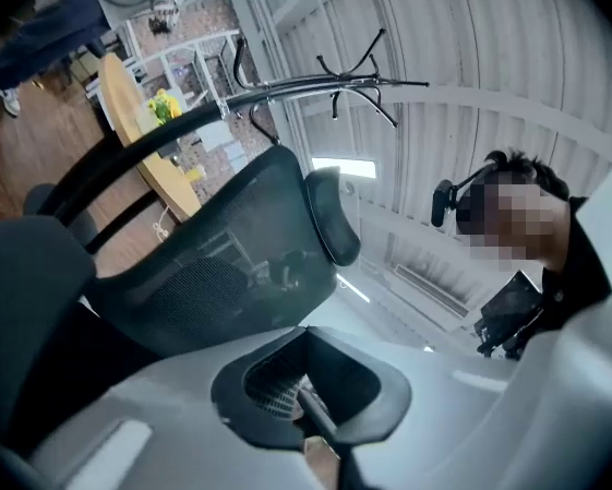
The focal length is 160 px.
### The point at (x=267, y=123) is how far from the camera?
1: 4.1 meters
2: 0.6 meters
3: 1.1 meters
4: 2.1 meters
4

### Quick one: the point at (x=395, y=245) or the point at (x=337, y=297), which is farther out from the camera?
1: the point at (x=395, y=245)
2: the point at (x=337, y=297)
2

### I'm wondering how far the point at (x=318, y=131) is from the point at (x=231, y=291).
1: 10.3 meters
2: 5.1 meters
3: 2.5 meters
3

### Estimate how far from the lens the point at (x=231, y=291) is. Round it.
0.3 meters

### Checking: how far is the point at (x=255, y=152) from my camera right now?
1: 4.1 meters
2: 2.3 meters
2

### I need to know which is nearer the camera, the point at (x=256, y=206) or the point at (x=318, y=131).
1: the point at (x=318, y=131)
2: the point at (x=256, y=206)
2

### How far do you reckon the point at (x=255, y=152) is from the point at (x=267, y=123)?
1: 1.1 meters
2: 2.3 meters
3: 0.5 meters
3

